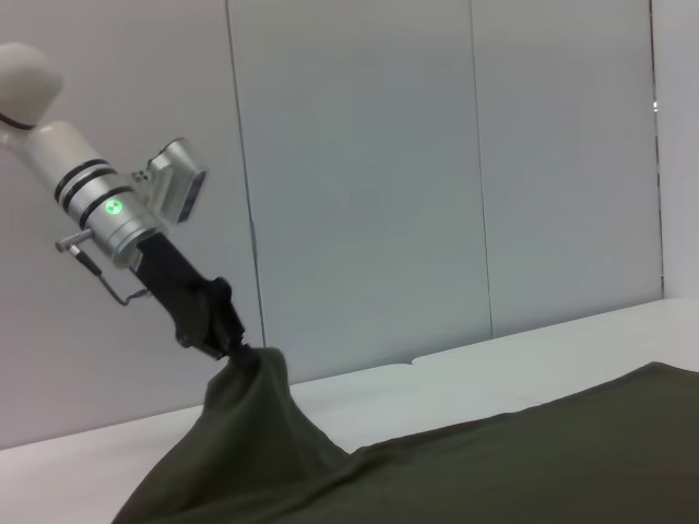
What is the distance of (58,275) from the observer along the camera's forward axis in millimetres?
772

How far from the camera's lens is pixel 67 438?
768 millimetres

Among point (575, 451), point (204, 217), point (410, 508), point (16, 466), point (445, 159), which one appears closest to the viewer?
point (410, 508)

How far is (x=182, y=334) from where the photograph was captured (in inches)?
24.45

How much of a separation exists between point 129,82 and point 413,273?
478 mm

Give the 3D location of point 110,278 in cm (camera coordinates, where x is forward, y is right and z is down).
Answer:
(80.5, -29.6, 1.8)

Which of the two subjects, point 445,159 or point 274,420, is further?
point 445,159

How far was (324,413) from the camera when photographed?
0.774 m

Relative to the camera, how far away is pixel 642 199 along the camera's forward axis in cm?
123.7

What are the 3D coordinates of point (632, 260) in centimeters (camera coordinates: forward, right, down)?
(124.0, 51.5, -0.7)

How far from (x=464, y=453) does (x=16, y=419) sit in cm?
50.8

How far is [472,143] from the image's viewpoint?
3.457 ft

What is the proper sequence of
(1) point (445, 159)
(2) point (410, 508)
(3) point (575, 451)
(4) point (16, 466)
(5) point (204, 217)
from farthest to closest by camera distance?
(1) point (445, 159) → (5) point (204, 217) → (4) point (16, 466) → (3) point (575, 451) → (2) point (410, 508)

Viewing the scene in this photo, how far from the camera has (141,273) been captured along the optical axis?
60.9 cm

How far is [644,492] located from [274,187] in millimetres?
588

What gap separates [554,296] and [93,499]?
0.821m

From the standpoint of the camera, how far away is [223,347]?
624 mm

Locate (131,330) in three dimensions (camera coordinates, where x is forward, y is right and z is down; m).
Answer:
(0.816, -0.275, 0.081)

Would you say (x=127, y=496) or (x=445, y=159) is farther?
(x=445, y=159)

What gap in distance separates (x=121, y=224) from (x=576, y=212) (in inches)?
32.40

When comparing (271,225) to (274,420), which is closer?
(274,420)

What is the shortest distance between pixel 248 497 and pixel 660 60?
107.4 cm

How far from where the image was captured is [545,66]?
43.77 inches
